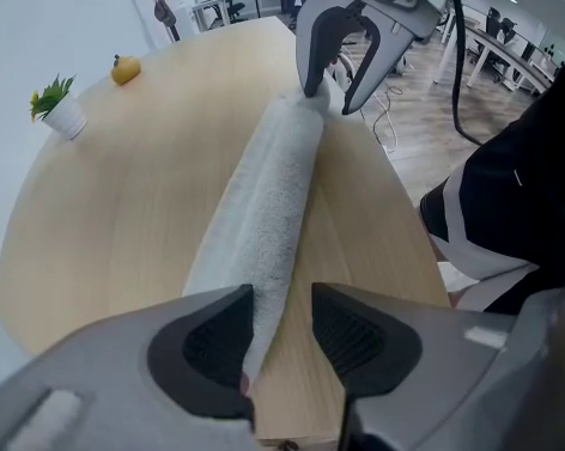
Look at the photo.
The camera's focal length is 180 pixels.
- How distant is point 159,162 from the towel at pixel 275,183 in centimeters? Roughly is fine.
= 16
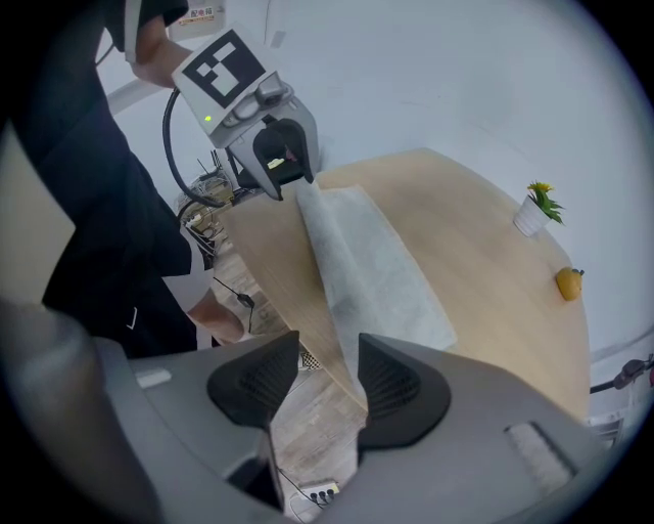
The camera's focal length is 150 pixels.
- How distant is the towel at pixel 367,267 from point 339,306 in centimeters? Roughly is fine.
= 6
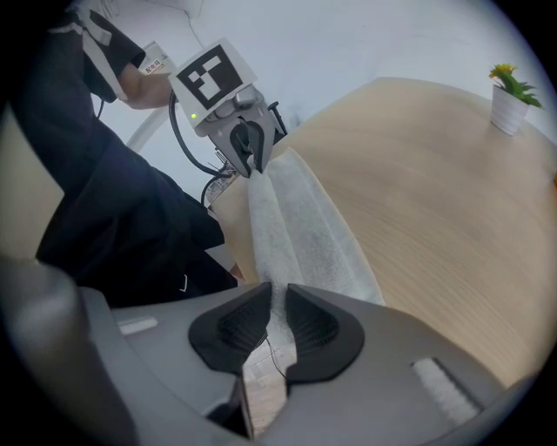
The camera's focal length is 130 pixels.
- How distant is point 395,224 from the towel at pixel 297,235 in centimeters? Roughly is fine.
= 11
